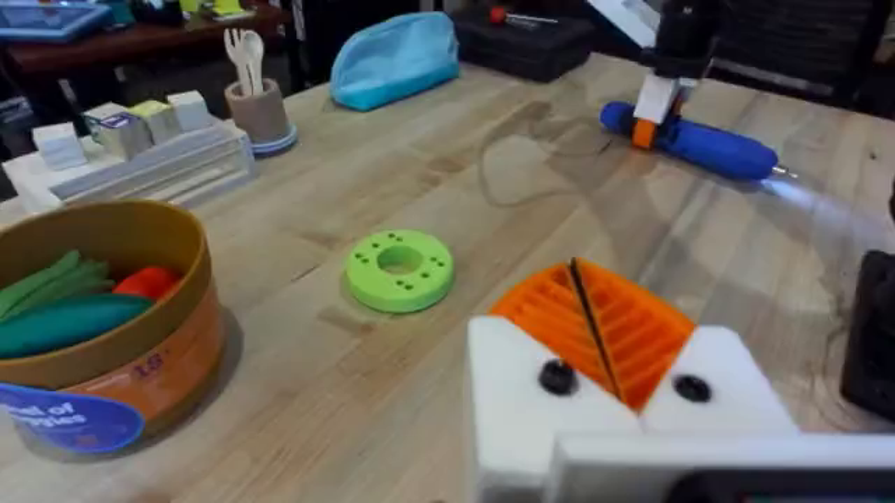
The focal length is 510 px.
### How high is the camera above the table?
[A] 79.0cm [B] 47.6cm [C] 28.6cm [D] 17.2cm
C

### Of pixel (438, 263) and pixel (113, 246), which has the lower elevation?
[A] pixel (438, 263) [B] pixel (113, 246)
A

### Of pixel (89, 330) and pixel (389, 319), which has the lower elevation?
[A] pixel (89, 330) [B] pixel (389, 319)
B

